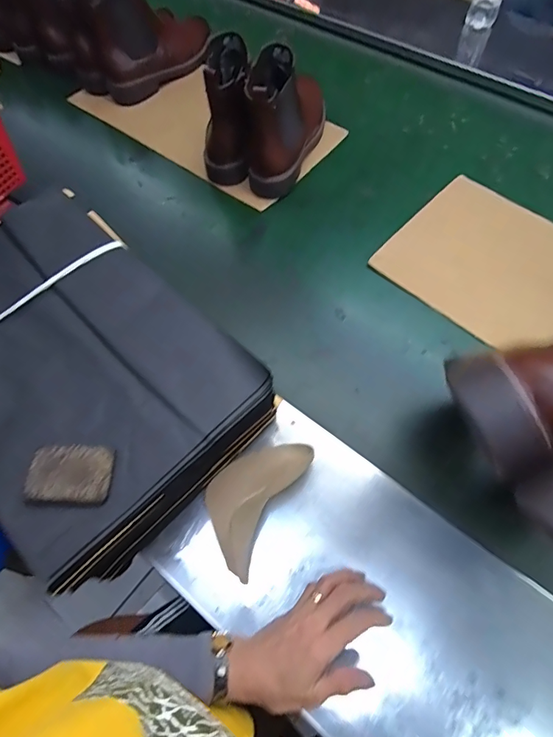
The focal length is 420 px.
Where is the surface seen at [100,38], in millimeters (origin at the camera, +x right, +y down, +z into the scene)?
(-308, -577, 742)

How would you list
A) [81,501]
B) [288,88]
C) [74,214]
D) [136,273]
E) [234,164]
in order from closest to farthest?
[81,501], [136,273], [74,214], [288,88], [234,164]

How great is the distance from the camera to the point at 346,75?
2.760ft

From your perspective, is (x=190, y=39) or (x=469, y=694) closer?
(x=469, y=694)

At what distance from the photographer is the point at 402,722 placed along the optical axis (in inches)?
15.16

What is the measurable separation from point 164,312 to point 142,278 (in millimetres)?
44

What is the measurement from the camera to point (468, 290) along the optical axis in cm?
63.6

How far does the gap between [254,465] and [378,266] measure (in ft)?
1.165

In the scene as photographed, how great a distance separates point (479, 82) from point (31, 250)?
0.892 meters

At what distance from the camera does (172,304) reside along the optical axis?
0.434m

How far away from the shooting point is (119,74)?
777mm

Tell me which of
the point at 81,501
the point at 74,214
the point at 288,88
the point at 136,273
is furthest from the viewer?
the point at 288,88

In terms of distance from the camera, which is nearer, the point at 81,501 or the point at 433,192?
the point at 81,501

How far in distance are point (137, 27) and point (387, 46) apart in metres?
0.520

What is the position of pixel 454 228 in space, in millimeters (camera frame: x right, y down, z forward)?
(264, -208, 629)

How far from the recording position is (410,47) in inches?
36.82

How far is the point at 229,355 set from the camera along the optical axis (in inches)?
17.18

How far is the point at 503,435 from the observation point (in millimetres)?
261

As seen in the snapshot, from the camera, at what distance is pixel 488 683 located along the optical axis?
0.384 meters

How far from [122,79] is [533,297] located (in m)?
0.800

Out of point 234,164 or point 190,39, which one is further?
point 190,39

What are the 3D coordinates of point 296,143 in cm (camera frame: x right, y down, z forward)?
(3.2, -35.0, 66.0)

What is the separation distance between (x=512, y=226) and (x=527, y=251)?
0.041 metres
